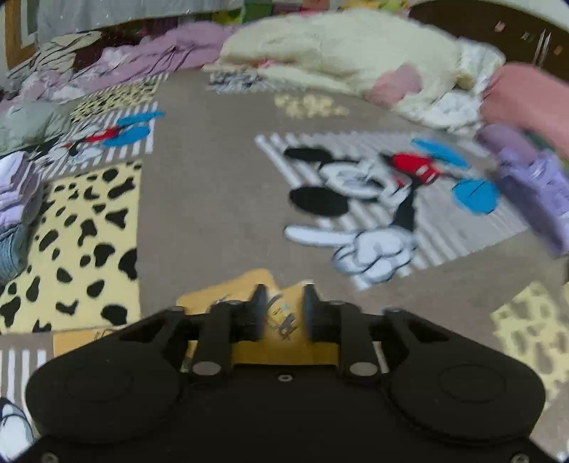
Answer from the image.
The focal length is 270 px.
Report the point-to-point distance between point 155,329 and the cream quilt at 338,53. (in metres)
Answer:
0.754 metres
Depth reading at the cream quilt at 338,53, in metres?
Answer:
0.600 metres
distance from camera to point 270,99, in metres?
Answer:
0.553 metres
Estimate depth: point 438,27. (in metres)
Answer:
0.801 metres
Which of point 371,267 and point 377,31 is the camera farther from?
Answer:
point 377,31
Can you tell how far point 155,329 is from the camera, in metres?
Answer:
0.077 metres
What is the depth value of point 174,116, in metres?
Answer:
0.469 metres
Next, the distance between point 438,27 and point 475,375. (in metres)
Answer:
1.392 metres
